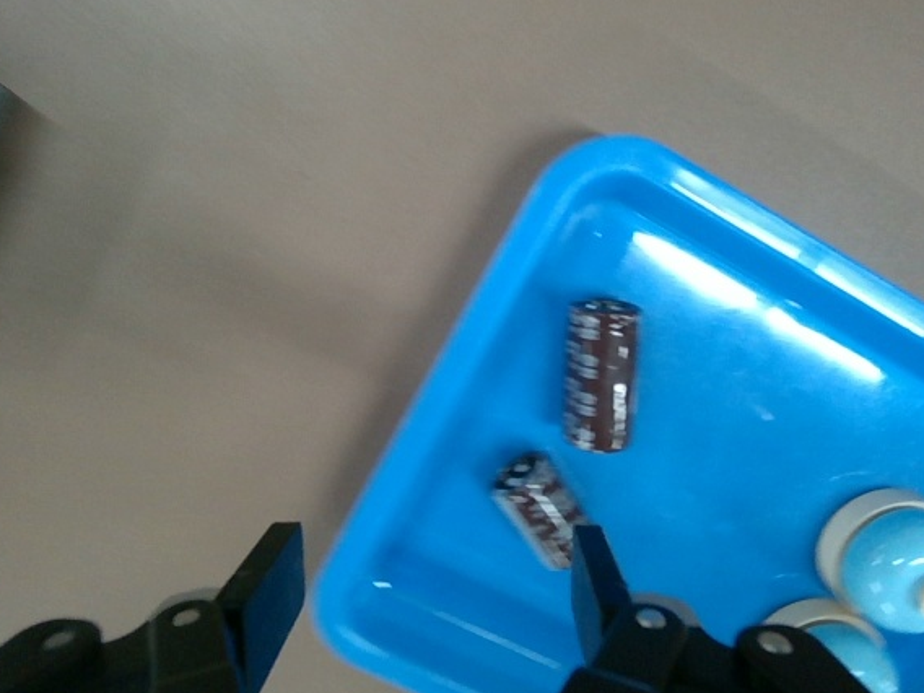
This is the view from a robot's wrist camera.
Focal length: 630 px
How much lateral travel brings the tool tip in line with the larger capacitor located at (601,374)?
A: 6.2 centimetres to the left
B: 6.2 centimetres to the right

B

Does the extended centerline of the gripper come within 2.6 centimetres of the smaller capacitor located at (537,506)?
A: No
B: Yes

A

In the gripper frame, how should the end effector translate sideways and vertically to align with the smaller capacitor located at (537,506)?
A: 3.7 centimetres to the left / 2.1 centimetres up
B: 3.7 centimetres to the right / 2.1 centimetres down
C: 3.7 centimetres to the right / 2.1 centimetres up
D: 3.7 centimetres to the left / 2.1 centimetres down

B

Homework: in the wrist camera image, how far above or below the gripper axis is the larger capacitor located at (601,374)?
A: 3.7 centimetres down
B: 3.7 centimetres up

B

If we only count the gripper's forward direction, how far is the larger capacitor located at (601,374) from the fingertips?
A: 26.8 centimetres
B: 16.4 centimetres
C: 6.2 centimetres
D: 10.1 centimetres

D

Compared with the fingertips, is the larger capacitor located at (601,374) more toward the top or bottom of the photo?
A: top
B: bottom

A

